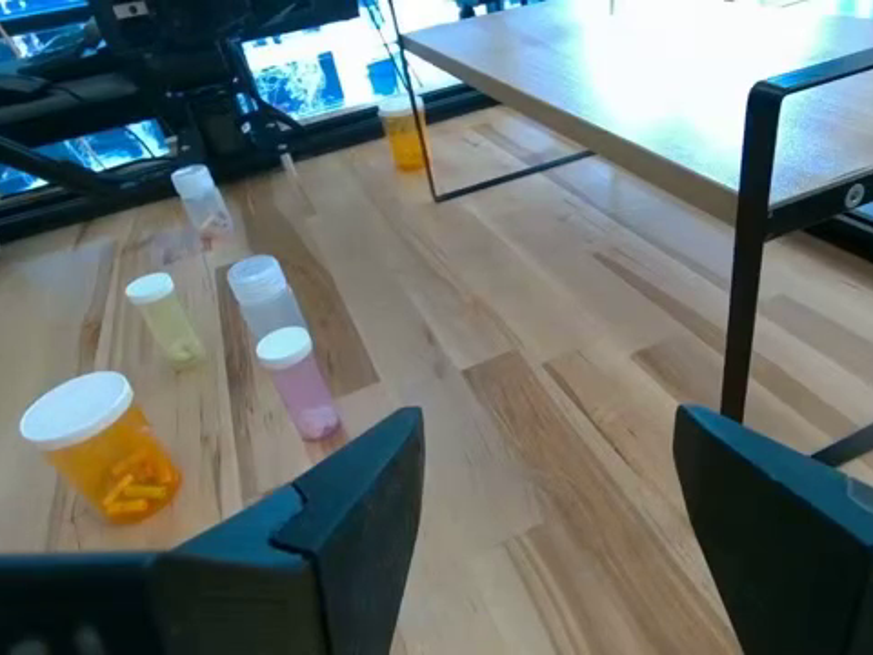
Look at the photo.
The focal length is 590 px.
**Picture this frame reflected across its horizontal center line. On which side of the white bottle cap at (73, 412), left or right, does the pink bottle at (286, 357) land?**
Right.

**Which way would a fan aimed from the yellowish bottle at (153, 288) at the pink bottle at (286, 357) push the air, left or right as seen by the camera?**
Right.

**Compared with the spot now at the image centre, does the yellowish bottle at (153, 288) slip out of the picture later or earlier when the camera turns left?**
Later.

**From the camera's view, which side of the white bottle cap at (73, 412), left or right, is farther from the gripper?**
Left.

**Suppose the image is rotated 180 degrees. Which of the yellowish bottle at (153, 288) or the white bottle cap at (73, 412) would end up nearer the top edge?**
The white bottle cap.

